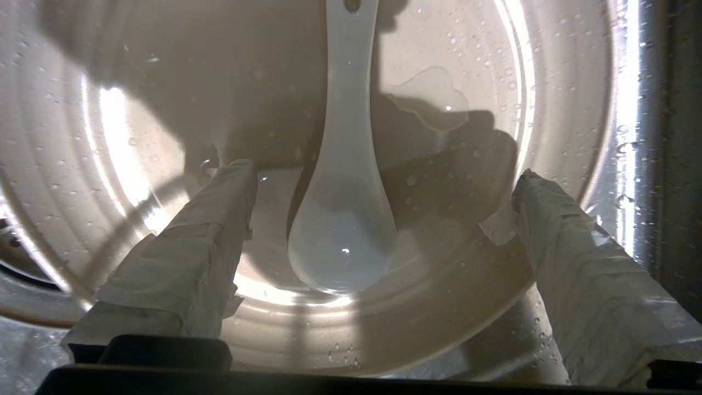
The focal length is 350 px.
Is it the surface at (171, 263) or the spoon at (343, 208) that's closer to the camera?
=> The surface at (171, 263).
What's the distance to the plate at (137, 109) from the camera position, in centimetres?
=> 12.7cm.
is the camera less than 9cm away from the surface at (122, 202)
=> No.
farther from camera: the surface at (231, 91) or the surface at (18, 363)?
=> The surface at (18, 363).
